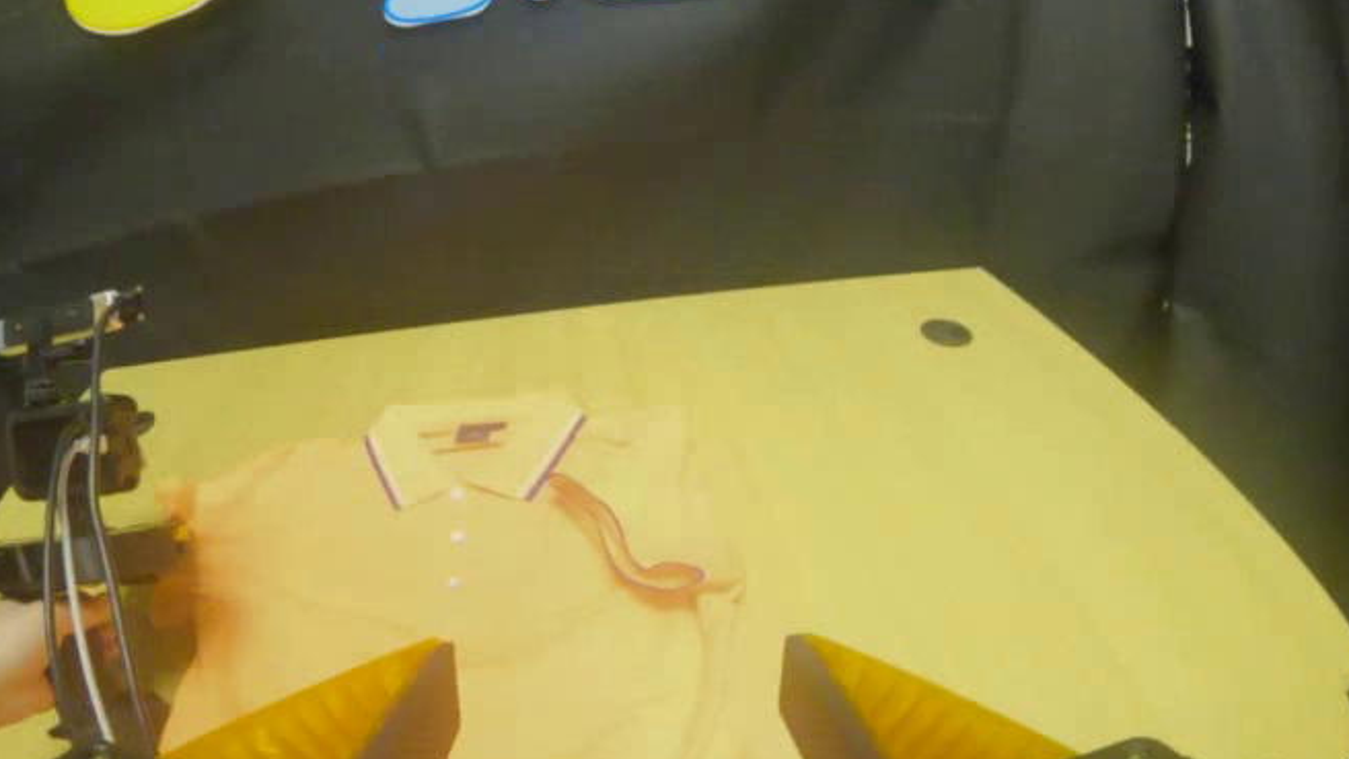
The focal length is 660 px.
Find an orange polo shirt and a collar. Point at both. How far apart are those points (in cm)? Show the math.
Orange polo shirt: at (591, 605), depth ≈ 36.3 cm
Collar: at (508, 435), depth ≈ 49.9 cm
Gap across the image ≈ 12.1 cm
Depth gap = 49.9 − 36.3 = 13.6 cm
Total distance = √(gap across the image² + depth gap²) = √(12.1² + 13.6²) = 18.2 cm
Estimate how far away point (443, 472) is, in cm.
46.6
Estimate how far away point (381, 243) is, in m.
0.647
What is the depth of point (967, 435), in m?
0.467
